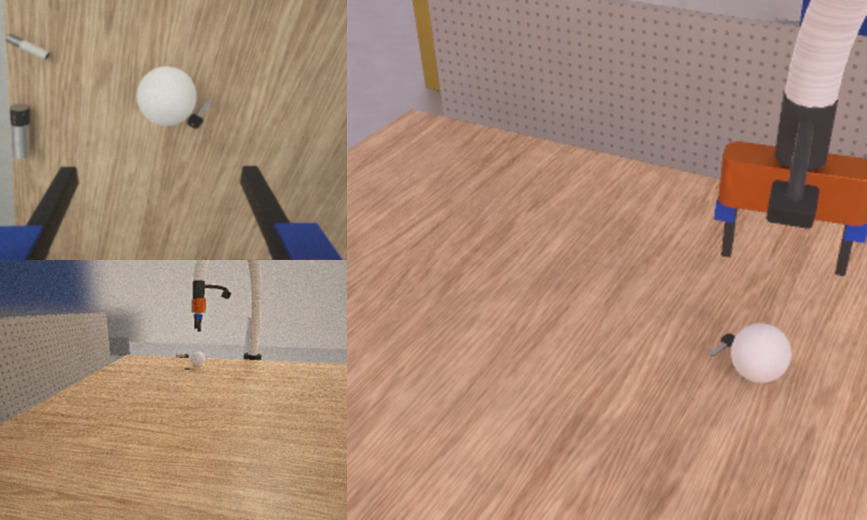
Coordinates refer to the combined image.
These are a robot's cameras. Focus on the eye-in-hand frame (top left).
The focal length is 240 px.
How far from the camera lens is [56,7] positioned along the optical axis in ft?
0.785

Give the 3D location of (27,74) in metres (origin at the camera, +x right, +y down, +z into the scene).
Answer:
(-0.176, -0.067, 0.274)

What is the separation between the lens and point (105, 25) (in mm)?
252

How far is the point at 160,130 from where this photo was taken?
1.065 feet

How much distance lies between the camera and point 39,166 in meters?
0.340

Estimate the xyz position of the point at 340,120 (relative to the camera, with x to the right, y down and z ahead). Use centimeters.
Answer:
(23.2, -1.5, 33.5)

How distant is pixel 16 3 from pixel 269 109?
328 mm

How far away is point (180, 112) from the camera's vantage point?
9.55 inches

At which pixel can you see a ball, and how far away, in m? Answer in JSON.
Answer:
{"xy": [166, 96], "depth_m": 0.231}

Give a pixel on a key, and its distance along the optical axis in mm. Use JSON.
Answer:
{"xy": [197, 117], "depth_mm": 315}

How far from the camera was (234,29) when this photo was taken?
264 mm

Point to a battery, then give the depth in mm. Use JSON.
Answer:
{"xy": [27, 46], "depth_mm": 248}

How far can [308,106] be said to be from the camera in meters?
0.321

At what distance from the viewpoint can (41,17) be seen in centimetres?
24.3
